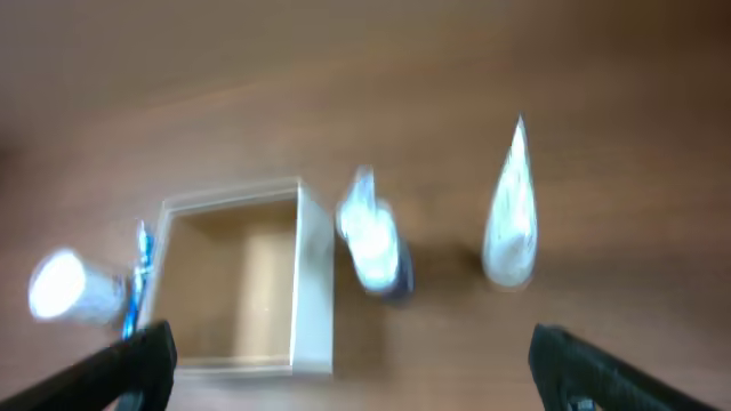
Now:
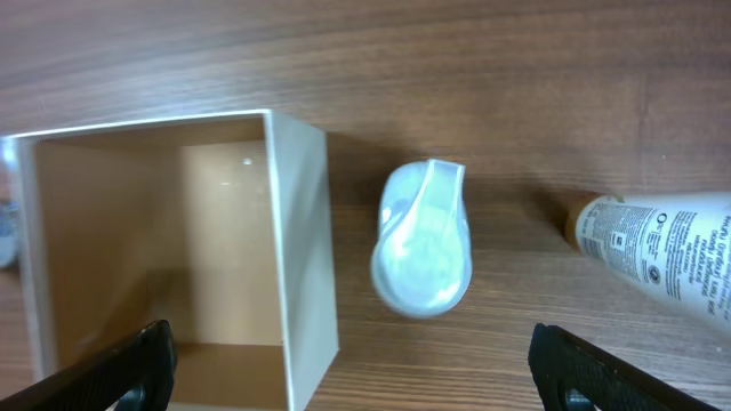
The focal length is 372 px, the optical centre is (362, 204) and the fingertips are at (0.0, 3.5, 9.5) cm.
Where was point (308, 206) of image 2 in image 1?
[319, 254]
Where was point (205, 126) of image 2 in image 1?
[263, 214]
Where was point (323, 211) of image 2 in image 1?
[329, 267]
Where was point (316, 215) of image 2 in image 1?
[324, 263]
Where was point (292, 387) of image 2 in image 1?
[294, 341]
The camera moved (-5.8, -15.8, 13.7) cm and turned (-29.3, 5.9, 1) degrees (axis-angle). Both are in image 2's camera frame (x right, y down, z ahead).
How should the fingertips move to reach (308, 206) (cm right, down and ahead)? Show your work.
Same point in image 1: (319, 254)
Lens distortion: small
Without the rotation = (319, 254) rotated by (29.3, -5.9, -1) degrees = (274, 57)
Disparity in y = 57 - 206 = -149 px
Pixels from centre = 57 - 204 = -147 px
Depth = (focal length * move down - pixels from centre * move ahead) / disparity = (372 * (-15.8) - (-147) * 13.7) / (-149) = (-5877.6 - (-2013.9)) / (-149) = -3863.7 / (-149) = 25.9 cm
Right of the camera = (x - centre x) * depth / focal length = (308 - 362) * 25.9 / 372 = -3.8 cm
Down from the camera = (y - centre y) * depth / focal length = (206 - 204) * 25.9 / 372 = 0.1 cm
From the fingertips = (right, down, depth) - fingertips = (-3.8, 0.1, 25.9) - (0.0, 3.5, 9.5) = (-3.8, -3.4, 16.4) cm
Between the fingers? no
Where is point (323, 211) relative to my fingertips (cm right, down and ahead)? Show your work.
Same point in image 1: (329, 267)
Lens distortion: small
Without the rotation = (329, 267) rotated by (29.3, -5.9, -1) degrees = (286, 71)
Disparity in y = 71 - 211 = -140 px
Pixels from centre = 71 - 204 = -133 px
Depth = (focal length * move down - pixels from centre * move ahead) / disparity = (372 * (-15.8) - (-133) * 13.7) / (-140) = (-5877.6 - (-1822.1)) / (-140) = -4055.5 / (-140) = 29.0 cm
Right of the camera = (x - centre x) * depth / focal length = (323 - 362) * 29.0 / 372 = -3.0 cm
Down from the camera = (y - centre y) * depth / focal length = (211 - 204) * 29.0 / 372 = 0.5 cm
From the fingertips = (right, down, depth) - fingertips = (-3.0, 0.5, 29.0) - (0.0, 3.5, 9.5) = (-3.0, -3.0, 19.5) cm
Between the fingers? no
